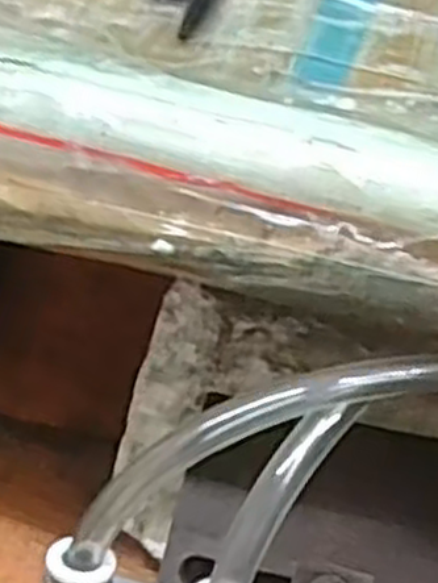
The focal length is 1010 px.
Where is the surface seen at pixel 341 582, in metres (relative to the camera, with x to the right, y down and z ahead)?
(0.030, 0.071, 0.244)

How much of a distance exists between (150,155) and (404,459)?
11.7cm

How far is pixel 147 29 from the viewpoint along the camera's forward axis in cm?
26.9

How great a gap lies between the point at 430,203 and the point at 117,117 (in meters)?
0.071

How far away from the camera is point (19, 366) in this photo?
36.7cm

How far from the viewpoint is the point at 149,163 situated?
22.4 cm

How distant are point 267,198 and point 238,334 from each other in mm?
97

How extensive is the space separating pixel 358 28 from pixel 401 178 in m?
0.074

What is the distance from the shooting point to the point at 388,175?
0.686 feet

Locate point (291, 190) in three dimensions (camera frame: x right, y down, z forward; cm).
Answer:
(1.6, -2.2, 21.6)

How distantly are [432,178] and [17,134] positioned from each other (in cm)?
9.3

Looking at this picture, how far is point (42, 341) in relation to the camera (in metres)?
0.372

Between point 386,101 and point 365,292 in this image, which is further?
point 386,101

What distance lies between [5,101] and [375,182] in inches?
3.39

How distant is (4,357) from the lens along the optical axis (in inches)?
14.52

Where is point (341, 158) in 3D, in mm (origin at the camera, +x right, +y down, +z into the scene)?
(26, -28, 212)

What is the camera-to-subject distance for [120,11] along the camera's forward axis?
275 mm

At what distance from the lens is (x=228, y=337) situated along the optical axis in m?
0.309

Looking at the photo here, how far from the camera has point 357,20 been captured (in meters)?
0.268
